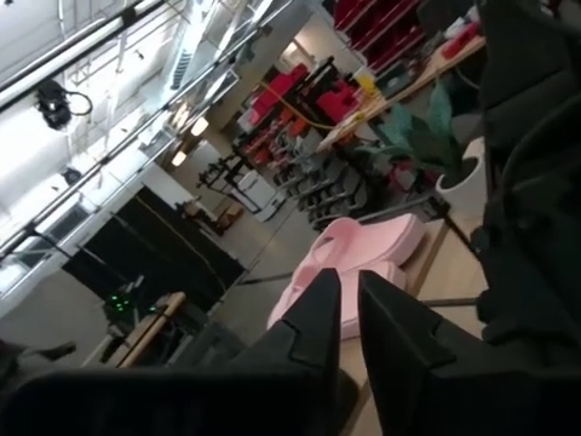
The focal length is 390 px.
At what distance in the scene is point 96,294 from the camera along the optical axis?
3.663 metres

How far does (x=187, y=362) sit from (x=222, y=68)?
146.79 inches

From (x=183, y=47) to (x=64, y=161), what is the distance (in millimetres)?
1969

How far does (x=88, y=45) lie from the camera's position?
337.1 cm

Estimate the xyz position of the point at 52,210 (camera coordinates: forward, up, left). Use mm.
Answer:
(4406, 85, 2601)

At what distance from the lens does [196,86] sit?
16.399 feet

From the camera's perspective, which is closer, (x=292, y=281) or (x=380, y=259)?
(x=380, y=259)

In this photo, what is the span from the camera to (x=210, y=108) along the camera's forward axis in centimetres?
503.8

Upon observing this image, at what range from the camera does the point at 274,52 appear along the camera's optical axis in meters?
5.153

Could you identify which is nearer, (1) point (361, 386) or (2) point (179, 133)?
(1) point (361, 386)

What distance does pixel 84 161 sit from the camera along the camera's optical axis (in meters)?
4.728

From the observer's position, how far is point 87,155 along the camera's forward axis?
4.743 metres

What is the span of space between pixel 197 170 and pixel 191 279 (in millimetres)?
1375

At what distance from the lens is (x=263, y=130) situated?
349.6cm

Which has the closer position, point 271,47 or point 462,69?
point 462,69

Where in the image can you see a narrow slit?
(347, 317)

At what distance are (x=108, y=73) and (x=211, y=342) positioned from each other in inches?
131.72

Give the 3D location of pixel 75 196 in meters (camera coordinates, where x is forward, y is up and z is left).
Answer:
(4.565, 0.239, 2.438)
